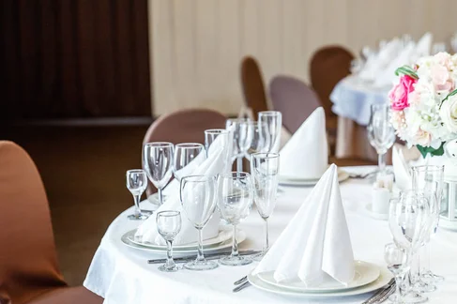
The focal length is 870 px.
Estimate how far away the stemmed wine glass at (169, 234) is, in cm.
193.4
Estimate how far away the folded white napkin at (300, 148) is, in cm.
278.9
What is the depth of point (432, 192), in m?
2.020
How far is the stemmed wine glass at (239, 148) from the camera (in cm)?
281.9
